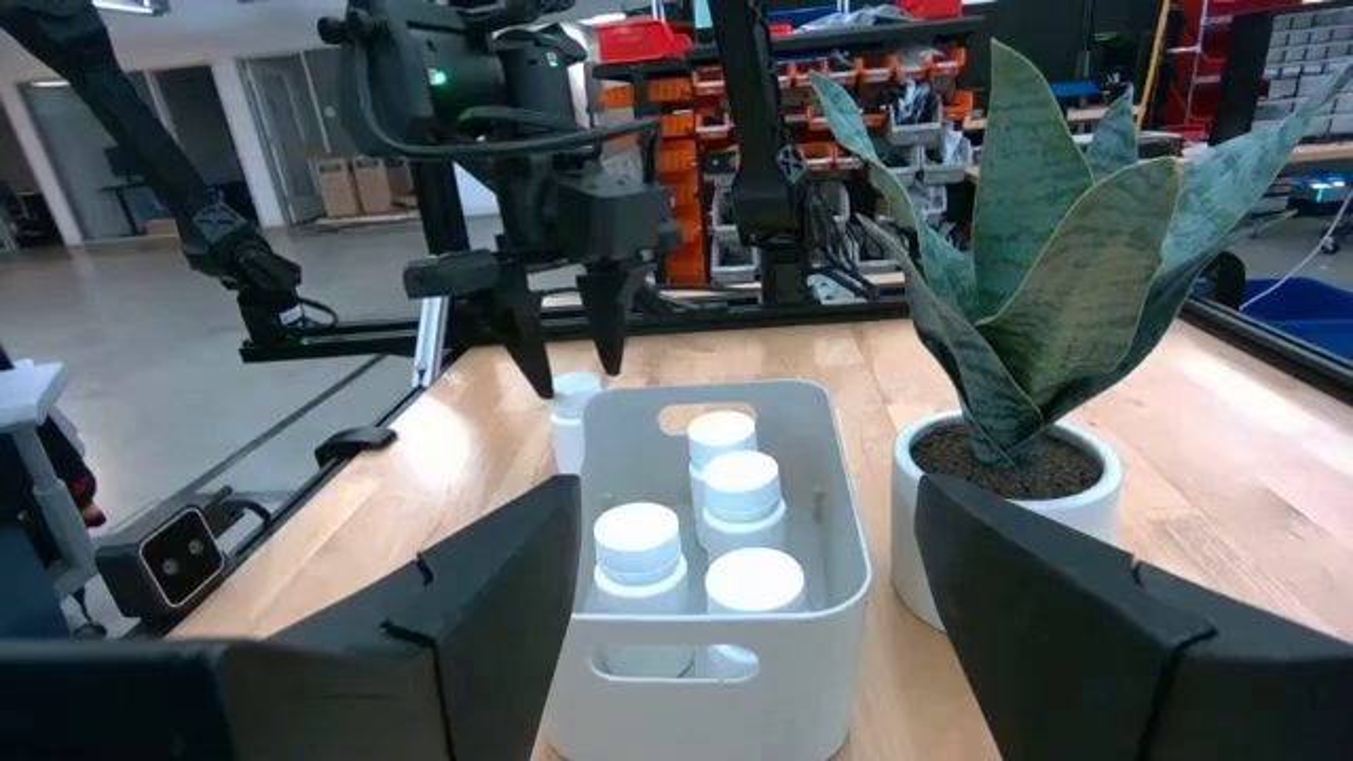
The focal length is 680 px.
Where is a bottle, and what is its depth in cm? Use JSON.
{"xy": [745, 499], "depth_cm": 30.9}
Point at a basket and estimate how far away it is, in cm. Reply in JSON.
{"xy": [772, 715], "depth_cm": 23.7}
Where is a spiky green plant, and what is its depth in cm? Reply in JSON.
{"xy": [1045, 313], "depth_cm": 23.4}
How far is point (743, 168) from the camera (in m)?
0.664
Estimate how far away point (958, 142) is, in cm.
209.0
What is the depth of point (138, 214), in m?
4.541
